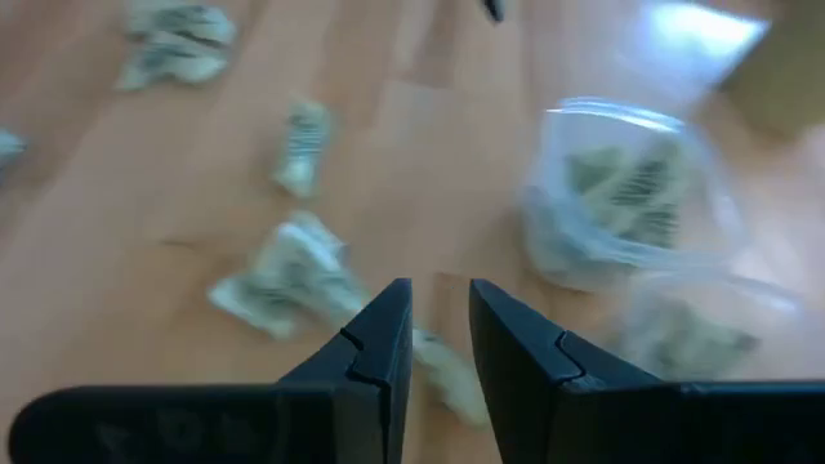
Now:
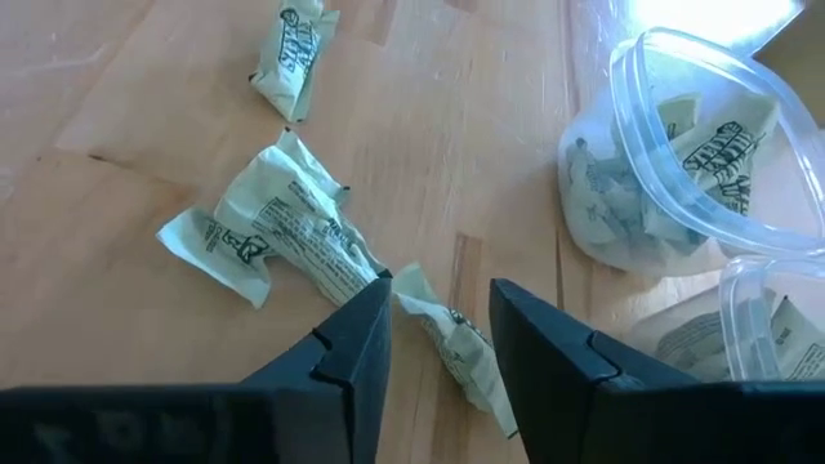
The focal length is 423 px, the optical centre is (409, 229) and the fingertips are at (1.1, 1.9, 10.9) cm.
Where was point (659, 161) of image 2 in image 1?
[590, 201]
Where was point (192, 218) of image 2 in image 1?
[236, 279]
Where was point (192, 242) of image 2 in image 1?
[235, 297]
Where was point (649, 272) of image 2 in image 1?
[603, 291]
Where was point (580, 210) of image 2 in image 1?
[539, 244]
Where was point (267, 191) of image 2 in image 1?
[286, 256]
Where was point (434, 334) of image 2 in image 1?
[415, 352]
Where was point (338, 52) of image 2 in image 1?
[337, 141]
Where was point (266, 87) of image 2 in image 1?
[281, 177]
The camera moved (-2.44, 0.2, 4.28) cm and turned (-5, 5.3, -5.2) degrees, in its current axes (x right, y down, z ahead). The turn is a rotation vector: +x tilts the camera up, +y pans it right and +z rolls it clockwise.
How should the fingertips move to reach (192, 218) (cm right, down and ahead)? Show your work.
Match in image 1: (236, 279)
Lens distortion: small
Corrected for the turn = (236, 279) rotated by (5, -5.3, 5.2) degrees = (187, 225)
Disparity in y = 225 − 218 = 7 px, too small to triangulate
Depth by eye ≈ 11.4 cm
Right of the camera = (x − centre x) × depth / focal length = (192 − 409) × 11.4 / 423 = -5.8 cm
Down from the camera = (y − centre y) × depth / focal length = (218 − 229) × 11.4 / 423 = -0.3 cm
Offset = (right, down, depth) − fingertips = (-5.8, -0.3, 11.4) − (1.1, 1.9, 10.9) = (-6.9, -2.2, 0.5) cm
Between the fingers? no
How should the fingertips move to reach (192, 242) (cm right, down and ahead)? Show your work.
Match in image 1: (235, 297)
Lens distortion: small
Corrected for the turn = (235, 297) rotated by (5, -5.3, 5.2) degrees = (185, 243)
Disparity in x = 185 − 192 = -7 px, too small to triangulate
Depth by eye ≈ 11.1 cm
Right of the camera = (x − centre x) × depth / focal length = (192 − 409) × 11.1 / 423 = -5.7 cm
Down from the camera = (y − centre y) × depth / focal length = (242 − 229) × 11.1 / 423 = 0.3 cm
Offset = (right, down, depth) − fingertips = (-5.7, 0.3, 11.1) − (1.1, 1.9, 10.9) = (-6.8, -1.6, 0.2) cm
Between the fingers? no
